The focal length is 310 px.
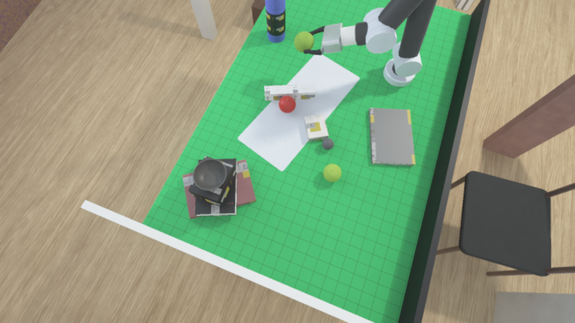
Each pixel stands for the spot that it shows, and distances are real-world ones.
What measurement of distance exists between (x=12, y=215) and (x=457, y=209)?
112.21 inches

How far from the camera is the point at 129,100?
2.32 m

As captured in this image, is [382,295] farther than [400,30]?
No

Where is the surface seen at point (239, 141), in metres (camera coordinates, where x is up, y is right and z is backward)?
(0.075, -0.177, -1.163)

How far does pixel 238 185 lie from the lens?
1.08 meters

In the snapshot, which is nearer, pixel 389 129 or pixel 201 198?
pixel 201 198

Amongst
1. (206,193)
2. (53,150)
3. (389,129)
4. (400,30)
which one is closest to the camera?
(206,193)

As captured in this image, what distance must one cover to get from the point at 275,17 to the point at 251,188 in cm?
66.2

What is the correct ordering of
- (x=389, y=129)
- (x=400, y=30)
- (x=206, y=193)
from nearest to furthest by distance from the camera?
(x=206, y=193)
(x=389, y=129)
(x=400, y=30)

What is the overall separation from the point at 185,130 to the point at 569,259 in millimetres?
2604

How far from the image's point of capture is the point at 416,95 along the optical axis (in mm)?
1241

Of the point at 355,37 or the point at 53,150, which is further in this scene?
the point at 53,150

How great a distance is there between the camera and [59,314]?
5.892ft

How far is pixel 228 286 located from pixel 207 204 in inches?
40.58

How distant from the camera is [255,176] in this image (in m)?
1.11

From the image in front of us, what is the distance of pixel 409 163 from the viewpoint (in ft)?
3.67

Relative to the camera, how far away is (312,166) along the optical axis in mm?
1129

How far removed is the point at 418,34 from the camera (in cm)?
102.3

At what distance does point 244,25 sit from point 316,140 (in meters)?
1.82

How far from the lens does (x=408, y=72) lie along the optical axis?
1.19 meters

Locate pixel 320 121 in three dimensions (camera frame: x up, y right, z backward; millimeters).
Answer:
(148, 122, -1164)

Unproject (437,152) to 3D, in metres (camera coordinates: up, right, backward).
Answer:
(0.034, 0.552, -1.153)

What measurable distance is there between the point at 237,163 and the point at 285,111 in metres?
0.27
